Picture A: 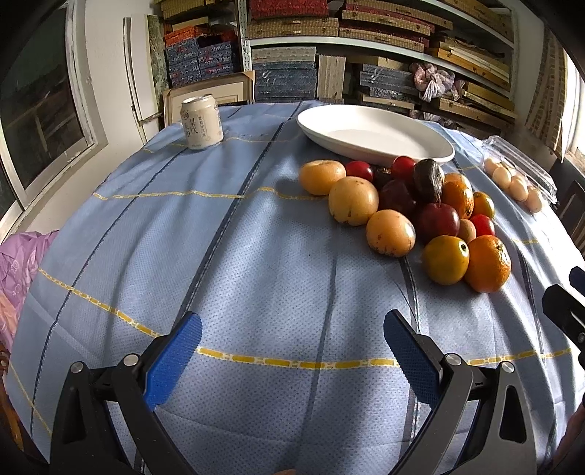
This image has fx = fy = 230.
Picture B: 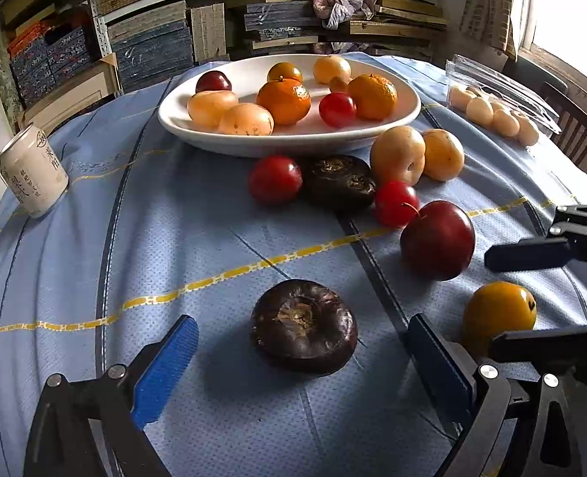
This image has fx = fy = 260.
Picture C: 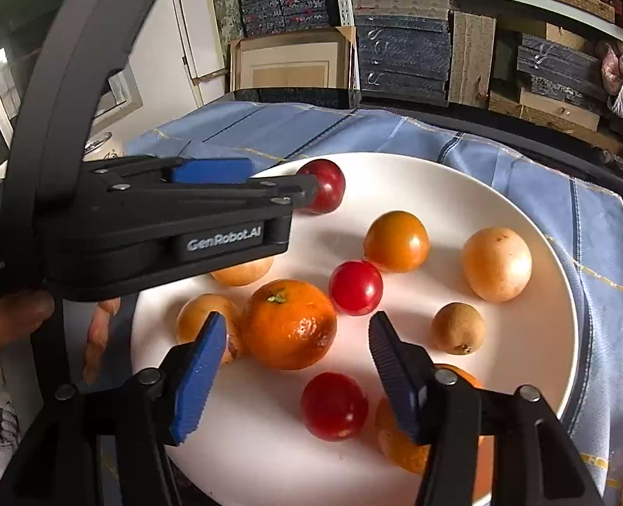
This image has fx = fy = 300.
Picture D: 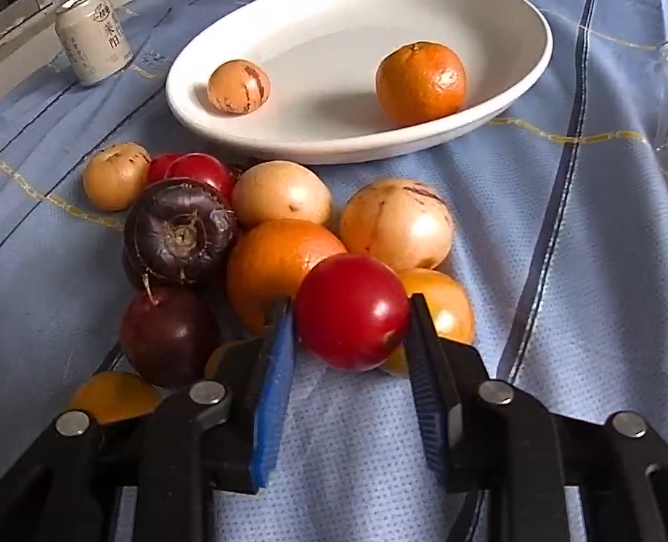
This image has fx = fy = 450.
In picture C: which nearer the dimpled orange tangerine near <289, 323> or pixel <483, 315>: The dimpled orange tangerine near <289, 323>.
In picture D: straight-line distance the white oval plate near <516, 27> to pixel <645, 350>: 23 centimeters.
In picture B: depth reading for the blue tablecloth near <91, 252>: 15 centimeters.
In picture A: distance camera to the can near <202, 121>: 29 centimeters.
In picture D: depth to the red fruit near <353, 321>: 11 centimeters.
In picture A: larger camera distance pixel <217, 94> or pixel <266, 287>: Pixel <217, 94>.
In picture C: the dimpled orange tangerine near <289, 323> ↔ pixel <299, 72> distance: 131 centimeters.
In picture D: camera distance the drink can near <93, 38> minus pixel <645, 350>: 21 centimeters.
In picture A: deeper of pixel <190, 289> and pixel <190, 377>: Pixel <190, 289>.
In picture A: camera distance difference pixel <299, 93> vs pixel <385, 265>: 102 centimeters.
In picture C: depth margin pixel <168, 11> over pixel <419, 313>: 75 centimeters.
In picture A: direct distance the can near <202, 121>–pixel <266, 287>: 29 centimeters.
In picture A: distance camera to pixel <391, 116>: 37 centimeters.
